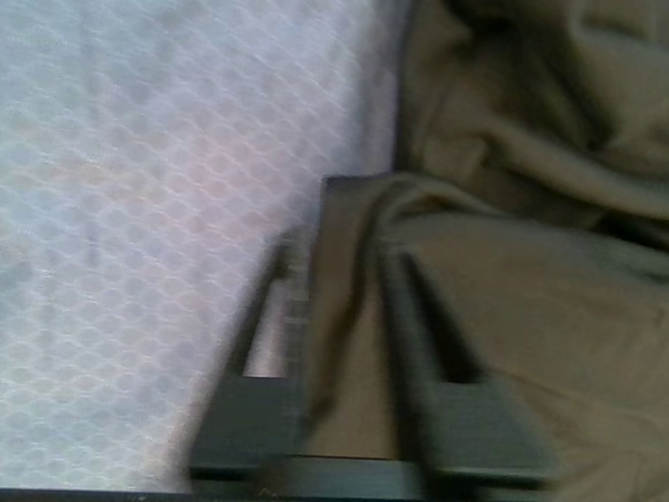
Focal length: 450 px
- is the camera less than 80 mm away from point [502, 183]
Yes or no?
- No
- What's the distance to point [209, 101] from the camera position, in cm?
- 14.9 cm
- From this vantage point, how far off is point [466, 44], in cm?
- 15.1 cm
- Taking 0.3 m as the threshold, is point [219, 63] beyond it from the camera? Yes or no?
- No
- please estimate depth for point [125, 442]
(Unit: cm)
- 16.5 cm
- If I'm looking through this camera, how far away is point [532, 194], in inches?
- 6.6 in
